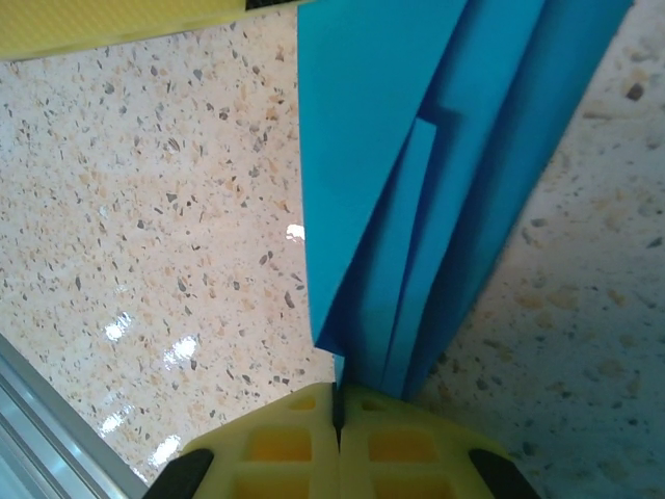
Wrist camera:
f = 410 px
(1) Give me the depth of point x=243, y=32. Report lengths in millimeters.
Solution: 90 mm
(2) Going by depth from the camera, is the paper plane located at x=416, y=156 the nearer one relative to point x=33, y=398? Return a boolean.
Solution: True
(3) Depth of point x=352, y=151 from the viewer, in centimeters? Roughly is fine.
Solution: 8 cm
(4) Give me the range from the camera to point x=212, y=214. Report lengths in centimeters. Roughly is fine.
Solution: 11 cm
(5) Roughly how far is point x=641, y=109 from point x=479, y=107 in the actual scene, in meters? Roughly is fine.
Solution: 0.02 m
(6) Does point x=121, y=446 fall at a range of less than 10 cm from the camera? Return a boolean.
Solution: False
